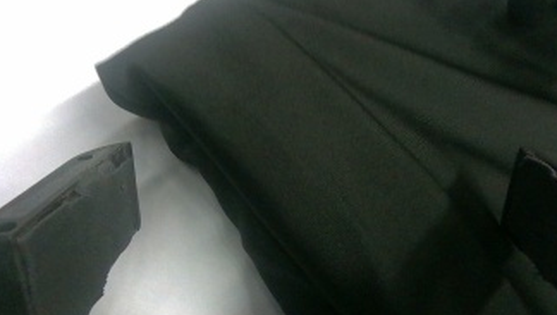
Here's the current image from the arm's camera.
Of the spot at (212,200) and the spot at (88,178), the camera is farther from the spot at (212,200).
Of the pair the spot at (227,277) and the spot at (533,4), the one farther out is the spot at (533,4).
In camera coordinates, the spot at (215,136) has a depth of 7.7 cm.
